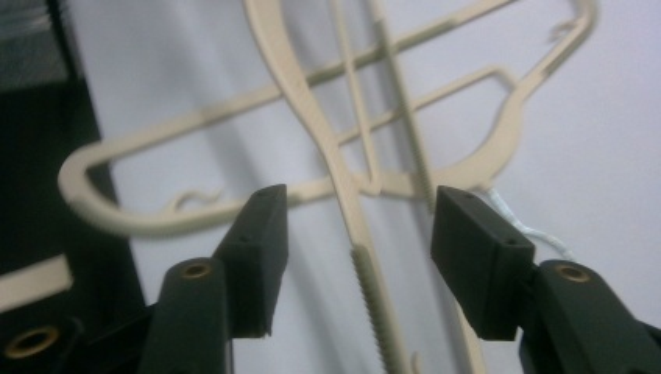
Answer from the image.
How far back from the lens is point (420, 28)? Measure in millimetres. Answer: 264 mm
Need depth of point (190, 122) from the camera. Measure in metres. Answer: 0.209 m
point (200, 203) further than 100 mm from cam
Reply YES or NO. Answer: YES
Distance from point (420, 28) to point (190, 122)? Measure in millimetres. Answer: 185 mm
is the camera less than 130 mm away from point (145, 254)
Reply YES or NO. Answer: NO
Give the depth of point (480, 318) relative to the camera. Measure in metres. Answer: 0.075 m
